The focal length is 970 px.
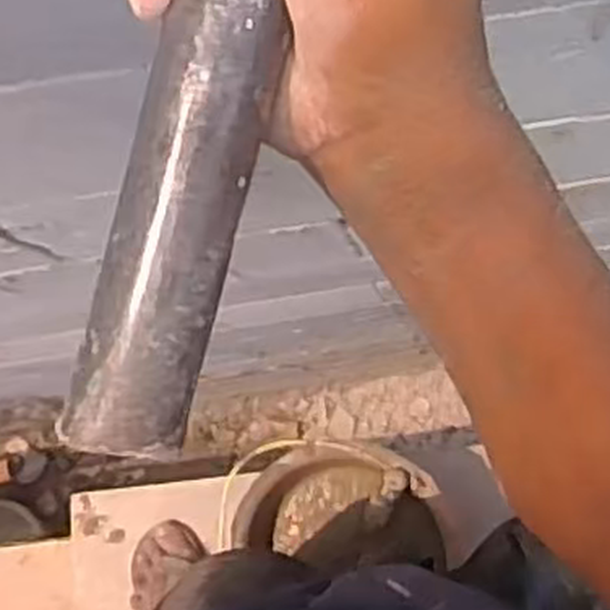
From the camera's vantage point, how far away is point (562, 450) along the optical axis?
0.290 metres

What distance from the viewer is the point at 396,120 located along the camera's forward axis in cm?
20.9

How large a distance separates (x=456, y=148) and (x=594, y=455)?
121 mm

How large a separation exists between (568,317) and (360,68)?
0.326 ft

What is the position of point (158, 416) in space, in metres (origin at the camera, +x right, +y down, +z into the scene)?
(-0.029, 0.023, 0.209)

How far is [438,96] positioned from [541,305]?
0.248ft

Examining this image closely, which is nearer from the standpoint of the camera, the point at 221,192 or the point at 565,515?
the point at 221,192

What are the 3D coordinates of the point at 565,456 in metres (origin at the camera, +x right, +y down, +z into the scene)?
(0.080, 0.047, 0.291)

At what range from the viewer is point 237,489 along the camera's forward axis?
116.3 cm

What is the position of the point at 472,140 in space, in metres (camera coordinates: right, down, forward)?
(0.038, -0.037, 0.214)

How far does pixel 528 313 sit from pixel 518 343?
10mm

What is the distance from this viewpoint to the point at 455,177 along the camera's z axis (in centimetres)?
22.2

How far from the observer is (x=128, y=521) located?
1341 mm

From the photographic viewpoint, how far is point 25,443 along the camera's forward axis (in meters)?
2.692

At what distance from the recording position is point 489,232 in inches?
9.28

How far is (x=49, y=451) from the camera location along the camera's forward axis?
2683mm

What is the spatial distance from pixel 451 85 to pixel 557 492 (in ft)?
0.505

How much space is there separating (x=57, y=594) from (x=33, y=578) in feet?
0.131

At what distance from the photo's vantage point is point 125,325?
0.678 feet
